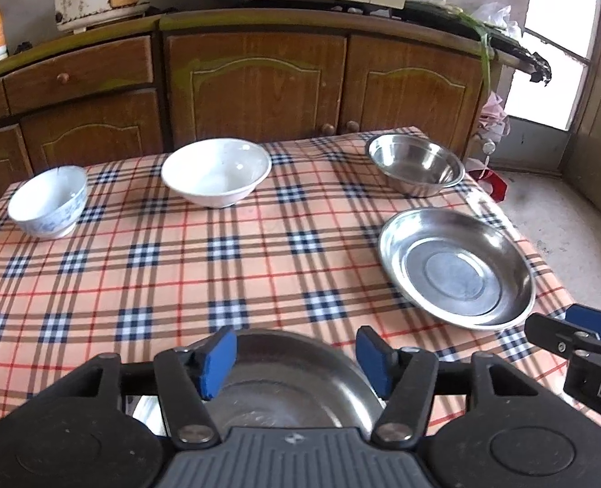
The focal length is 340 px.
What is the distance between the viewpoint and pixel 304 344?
0.285 meters

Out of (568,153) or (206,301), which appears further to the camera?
(568,153)

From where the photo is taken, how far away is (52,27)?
29.79 inches

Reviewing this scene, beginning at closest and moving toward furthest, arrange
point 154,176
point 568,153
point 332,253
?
point 332,253
point 154,176
point 568,153

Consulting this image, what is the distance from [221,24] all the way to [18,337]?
0.634m

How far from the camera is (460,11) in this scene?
61.2cm

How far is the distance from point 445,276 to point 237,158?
0.348m

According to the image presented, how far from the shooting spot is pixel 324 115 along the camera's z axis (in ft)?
2.406

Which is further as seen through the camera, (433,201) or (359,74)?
(359,74)

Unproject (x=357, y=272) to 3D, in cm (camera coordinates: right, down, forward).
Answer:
(6.8, 3.4, 39.7)

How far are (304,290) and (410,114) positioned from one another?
0.599 meters

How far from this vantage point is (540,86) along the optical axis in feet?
4.778

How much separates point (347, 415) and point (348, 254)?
21.0 centimetres

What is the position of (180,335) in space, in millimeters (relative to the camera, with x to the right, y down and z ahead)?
(-120, 91, 313)

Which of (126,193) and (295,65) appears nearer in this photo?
(126,193)

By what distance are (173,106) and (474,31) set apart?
0.720 meters

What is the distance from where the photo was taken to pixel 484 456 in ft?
0.152

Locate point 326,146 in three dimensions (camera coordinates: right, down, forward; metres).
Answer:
(0.050, -0.193, 0.645)

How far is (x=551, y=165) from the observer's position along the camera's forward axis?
1.794 meters

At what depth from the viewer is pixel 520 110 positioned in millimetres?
1554

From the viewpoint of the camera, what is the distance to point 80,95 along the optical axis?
0.561 m

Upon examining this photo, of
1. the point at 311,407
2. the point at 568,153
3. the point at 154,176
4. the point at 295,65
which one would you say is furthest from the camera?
the point at 568,153

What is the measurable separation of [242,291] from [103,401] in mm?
301
